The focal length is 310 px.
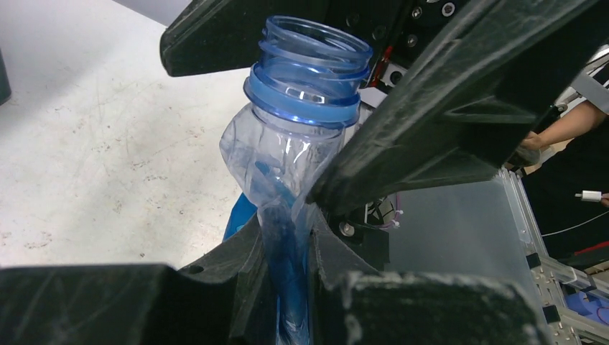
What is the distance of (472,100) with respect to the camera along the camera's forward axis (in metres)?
0.084

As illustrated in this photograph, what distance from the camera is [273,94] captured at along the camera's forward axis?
8.4 cm

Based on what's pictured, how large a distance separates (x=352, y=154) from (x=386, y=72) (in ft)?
0.306

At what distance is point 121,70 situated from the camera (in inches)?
21.81

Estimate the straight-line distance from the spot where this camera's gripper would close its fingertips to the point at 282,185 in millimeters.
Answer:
61

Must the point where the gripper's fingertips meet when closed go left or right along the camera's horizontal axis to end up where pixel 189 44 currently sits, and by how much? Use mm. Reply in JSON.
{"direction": "left", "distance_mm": 35}

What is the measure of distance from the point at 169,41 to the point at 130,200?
38.7cm

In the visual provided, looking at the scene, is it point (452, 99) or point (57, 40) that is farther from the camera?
point (57, 40)

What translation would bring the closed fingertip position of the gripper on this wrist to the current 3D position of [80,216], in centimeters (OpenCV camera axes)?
(-27.9, 3.5, 24.4)

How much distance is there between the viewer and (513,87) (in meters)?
0.099

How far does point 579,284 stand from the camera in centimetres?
75.5

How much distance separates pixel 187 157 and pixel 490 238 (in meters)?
0.672

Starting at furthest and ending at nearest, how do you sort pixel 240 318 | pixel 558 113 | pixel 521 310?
pixel 558 113, pixel 240 318, pixel 521 310

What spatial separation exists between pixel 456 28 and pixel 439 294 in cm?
6.7

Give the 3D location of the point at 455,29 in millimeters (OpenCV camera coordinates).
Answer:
(37, -35, 74)

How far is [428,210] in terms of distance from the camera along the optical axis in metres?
0.677

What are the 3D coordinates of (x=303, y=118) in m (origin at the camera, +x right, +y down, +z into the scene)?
(0.000, -0.016, 0.084)

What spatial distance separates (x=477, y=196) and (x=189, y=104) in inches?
27.96

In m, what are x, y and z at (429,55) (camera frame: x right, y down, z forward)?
(0.030, -0.029, 0.074)

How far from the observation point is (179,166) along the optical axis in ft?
1.607

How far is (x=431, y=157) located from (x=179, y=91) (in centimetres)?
57.5

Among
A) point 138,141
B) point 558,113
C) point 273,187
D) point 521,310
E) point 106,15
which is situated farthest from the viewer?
point 558,113

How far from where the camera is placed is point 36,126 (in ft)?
1.432

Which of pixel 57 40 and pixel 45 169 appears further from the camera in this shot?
pixel 57 40

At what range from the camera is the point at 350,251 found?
89 mm

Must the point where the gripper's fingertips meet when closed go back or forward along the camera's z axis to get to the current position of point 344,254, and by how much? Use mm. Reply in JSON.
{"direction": "back", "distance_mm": 63}

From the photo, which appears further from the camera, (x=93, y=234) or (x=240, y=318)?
(x=93, y=234)
